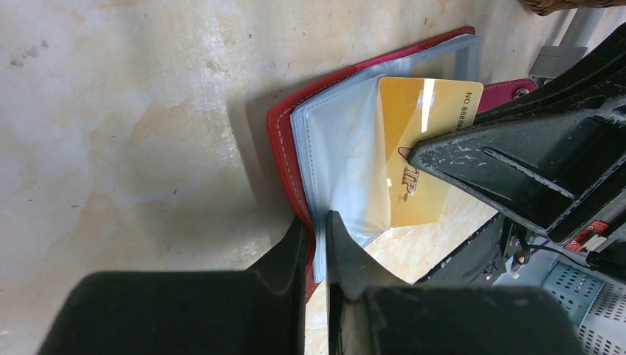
Q: Please tell me whether the gold card seen at (404,122) or pixel (329,141) is farther from the camera.
A: The gold card seen at (404,122) is deeper.
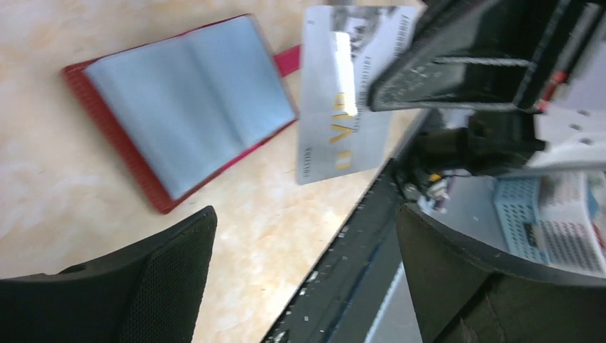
Q: Please tell me whether pixel (190,122) or the grey credit card seen at (343,93) is farther from the camera.
A: Pixel (190,122) is deeper.
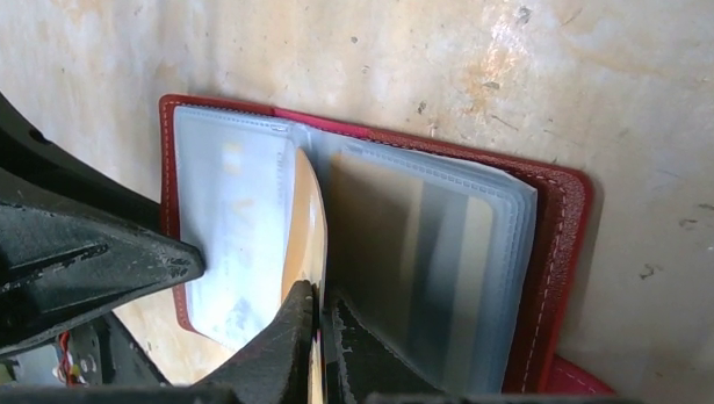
Q: Please tell me whether the gold-tan credit card seen at (311,216) or pixel (513,70) is farther from the camera.
A: The gold-tan credit card seen at (311,216) is deeper.
